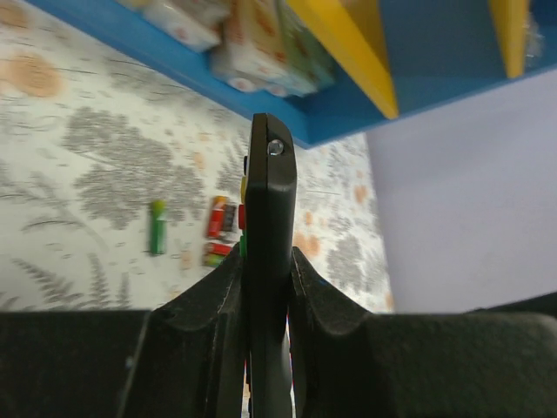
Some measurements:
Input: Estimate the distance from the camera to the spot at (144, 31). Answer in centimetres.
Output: approximately 28.3 cm
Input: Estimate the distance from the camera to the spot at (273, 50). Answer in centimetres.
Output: approximately 34.7 cm
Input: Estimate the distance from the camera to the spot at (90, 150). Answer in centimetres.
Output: approximately 23.7 cm
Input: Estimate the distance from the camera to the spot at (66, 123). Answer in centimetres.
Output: approximately 22.7 cm
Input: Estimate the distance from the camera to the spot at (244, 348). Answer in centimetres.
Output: approximately 10.2 cm
